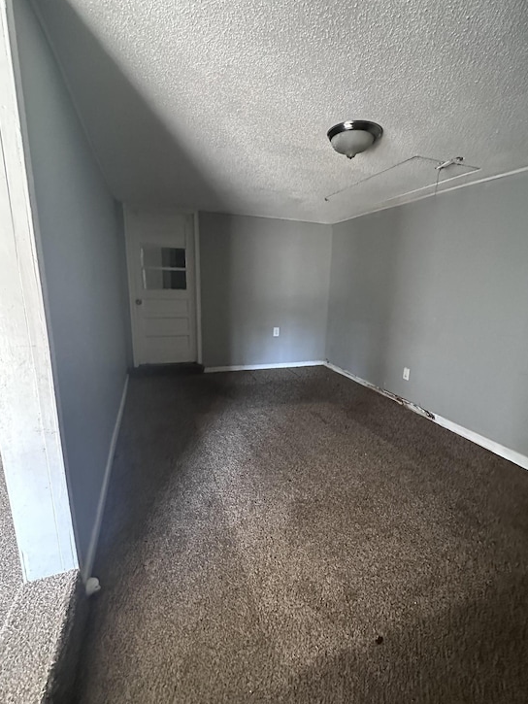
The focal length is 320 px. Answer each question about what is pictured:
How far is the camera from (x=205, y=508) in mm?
1682

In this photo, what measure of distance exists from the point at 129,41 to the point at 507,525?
2657 mm

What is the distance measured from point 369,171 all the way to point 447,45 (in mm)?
1291

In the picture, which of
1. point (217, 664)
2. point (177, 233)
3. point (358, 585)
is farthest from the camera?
point (177, 233)

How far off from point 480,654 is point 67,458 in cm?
151

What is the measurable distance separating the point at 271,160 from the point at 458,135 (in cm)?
113

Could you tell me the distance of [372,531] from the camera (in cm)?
154

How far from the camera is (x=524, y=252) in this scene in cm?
214

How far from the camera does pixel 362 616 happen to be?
114cm

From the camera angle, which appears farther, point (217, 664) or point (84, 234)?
point (84, 234)

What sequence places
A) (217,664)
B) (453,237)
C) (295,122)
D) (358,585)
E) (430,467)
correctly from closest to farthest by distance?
1. (217,664)
2. (358,585)
3. (295,122)
4. (430,467)
5. (453,237)

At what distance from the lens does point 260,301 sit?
432cm

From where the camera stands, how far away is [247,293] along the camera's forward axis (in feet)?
14.0

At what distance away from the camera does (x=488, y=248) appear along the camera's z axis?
2361 mm

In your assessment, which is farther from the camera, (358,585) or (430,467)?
(430,467)

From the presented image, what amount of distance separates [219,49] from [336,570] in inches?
81.4

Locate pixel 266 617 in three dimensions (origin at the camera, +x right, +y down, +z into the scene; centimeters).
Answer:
(1, 95, 113)

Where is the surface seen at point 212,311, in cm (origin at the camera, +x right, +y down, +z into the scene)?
(-65, -51, 417)

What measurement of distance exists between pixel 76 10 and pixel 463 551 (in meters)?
2.52

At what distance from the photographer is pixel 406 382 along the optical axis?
125 inches

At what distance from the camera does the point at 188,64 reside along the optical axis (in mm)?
1301

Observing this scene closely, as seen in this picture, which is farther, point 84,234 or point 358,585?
point 84,234

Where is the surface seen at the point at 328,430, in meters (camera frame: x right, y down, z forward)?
(0.53, 0.64, 2.59)
